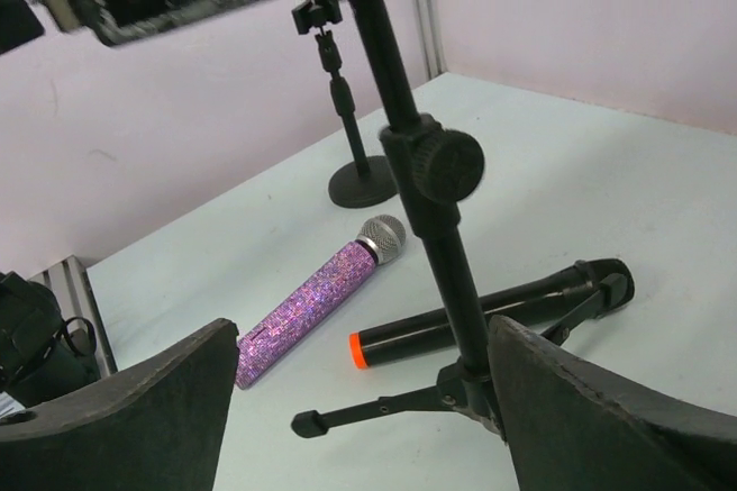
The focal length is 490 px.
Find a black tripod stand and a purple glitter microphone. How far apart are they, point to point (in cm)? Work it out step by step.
Black tripod stand: at (362, 185), depth ≈ 65.1 cm
Purple glitter microphone: at (375, 247), depth ≈ 50.7 cm
Gap across the image ≈ 9.1 cm
Depth gap = 65.1 - 50.7 = 14.4 cm
Distance = √(gap across the image² + depth gap²) = √(9.1² + 14.4²) = 17.0 cm
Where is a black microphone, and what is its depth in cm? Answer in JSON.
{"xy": [537, 302], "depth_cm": 40.0}
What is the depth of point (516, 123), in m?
0.698
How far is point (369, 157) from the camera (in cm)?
69.7
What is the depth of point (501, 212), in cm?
55.4
